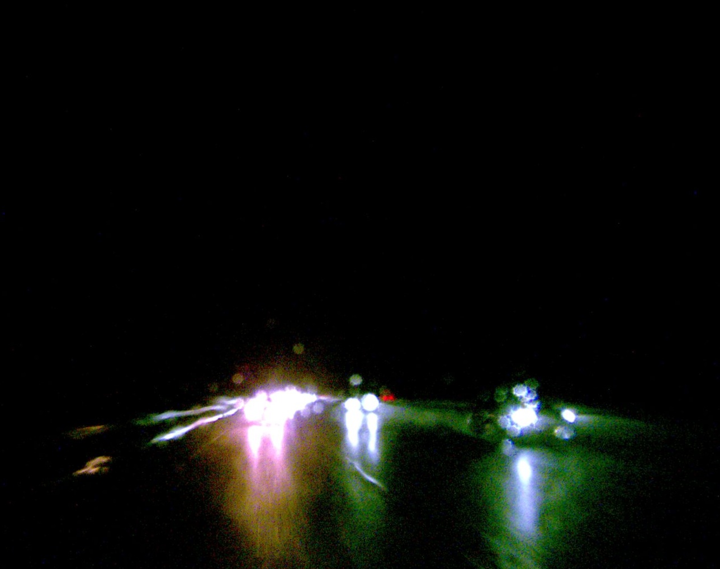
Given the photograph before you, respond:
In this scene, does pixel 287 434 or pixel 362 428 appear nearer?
pixel 287 434

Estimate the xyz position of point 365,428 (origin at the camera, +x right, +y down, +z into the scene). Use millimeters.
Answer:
(377, 6380, 22655)

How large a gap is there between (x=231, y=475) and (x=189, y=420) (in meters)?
23.3

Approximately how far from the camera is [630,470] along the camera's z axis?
10.4 metres

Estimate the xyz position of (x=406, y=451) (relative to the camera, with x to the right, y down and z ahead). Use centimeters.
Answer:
(135, 459, 1406)

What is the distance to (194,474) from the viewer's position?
10.1 metres

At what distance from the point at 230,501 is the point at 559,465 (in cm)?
734

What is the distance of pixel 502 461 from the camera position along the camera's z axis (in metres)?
11.9

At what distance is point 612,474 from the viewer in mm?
10033

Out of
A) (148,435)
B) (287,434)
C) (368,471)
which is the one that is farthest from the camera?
(287,434)

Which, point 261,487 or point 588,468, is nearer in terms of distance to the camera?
point 261,487

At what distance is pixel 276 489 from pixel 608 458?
27.1 feet

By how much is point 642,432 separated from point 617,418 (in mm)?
4097

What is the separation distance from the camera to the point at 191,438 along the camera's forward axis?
18731 mm

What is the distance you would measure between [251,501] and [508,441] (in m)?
11.1

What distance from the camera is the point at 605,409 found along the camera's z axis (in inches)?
928

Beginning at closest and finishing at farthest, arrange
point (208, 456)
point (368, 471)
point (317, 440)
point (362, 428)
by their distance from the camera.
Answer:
point (368, 471), point (208, 456), point (317, 440), point (362, 428)

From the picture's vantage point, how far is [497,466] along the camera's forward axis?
1109 centimetres

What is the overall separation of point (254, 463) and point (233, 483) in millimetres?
2906

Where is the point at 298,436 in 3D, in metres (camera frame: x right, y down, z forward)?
(-2.32, 5.87, 19.45)

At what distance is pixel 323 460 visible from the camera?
39.9 feet

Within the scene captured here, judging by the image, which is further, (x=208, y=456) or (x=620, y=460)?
(x=208, y=456)

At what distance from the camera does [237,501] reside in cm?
740
